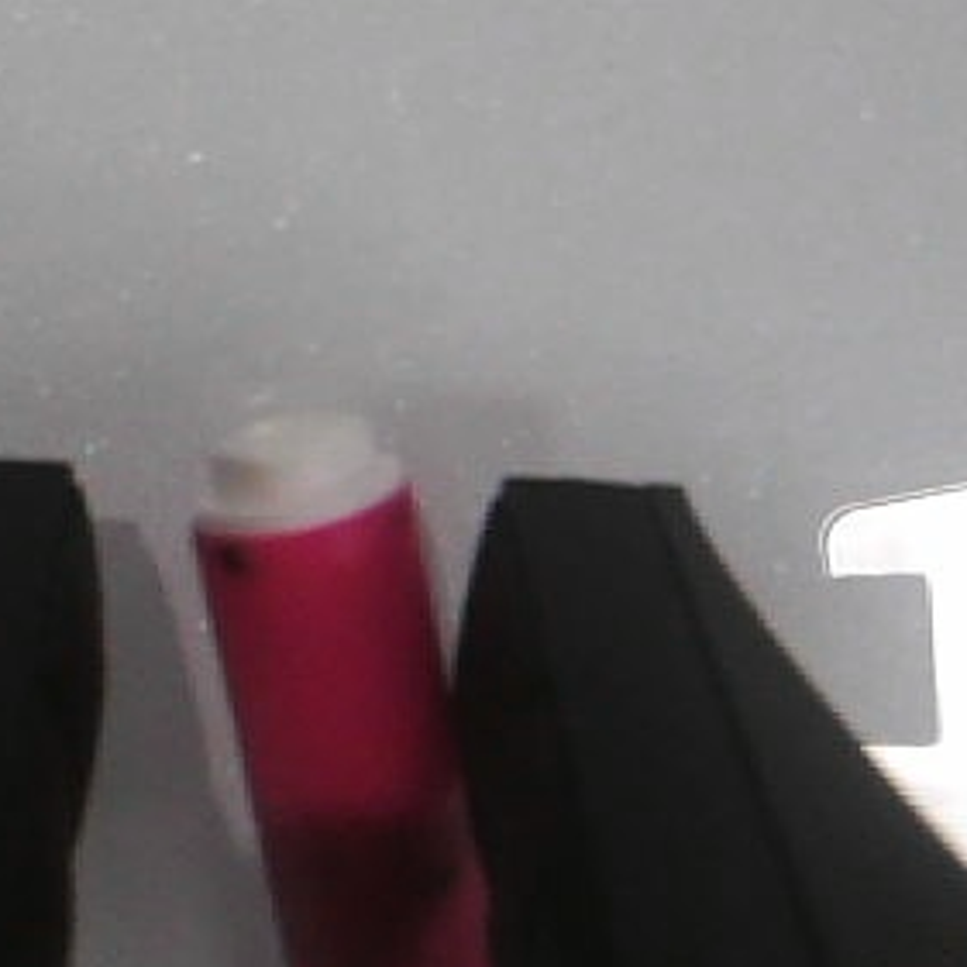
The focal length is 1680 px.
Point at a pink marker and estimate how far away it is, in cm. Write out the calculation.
Position in the image: (349, 679)
Opposite edges: (254, 800), (454, 766)
Size in the image = sqrt((454 - 254)^2 + (800 - 766)^2) = 203 px
Real size: about 1.4 cm
Depth = focal length * real size / size in the image = 1680 * 1.4 / 203 = 11.6 cm
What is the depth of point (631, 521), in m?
0.109
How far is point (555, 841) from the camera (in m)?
0.089
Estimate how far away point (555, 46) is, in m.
0.133
